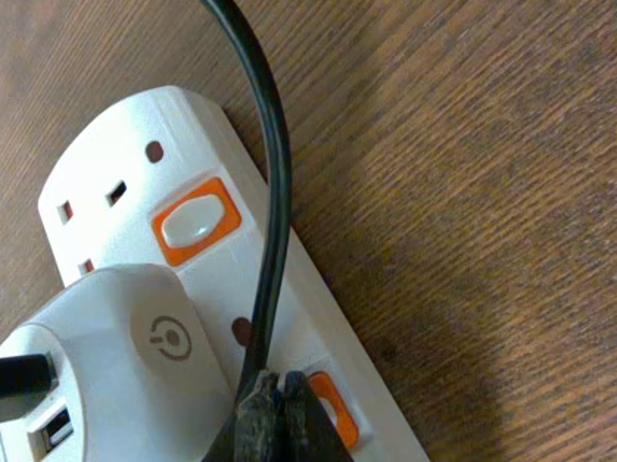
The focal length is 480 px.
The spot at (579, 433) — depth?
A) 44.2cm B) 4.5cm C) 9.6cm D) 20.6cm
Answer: C
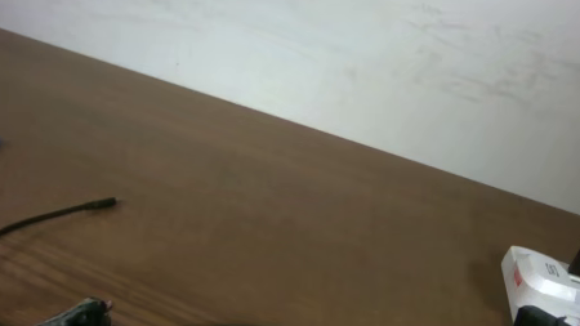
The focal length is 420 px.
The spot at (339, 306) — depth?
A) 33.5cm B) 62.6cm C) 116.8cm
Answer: A
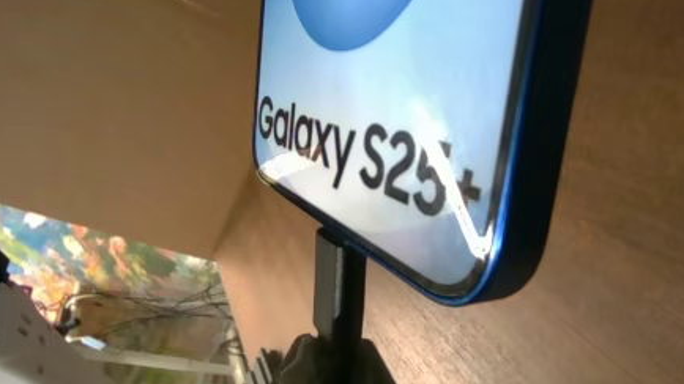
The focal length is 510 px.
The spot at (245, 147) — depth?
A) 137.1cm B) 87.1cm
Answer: B
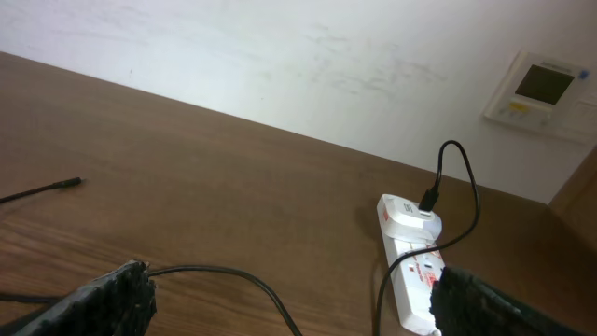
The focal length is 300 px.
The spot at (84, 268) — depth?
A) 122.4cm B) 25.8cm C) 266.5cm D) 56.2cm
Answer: B
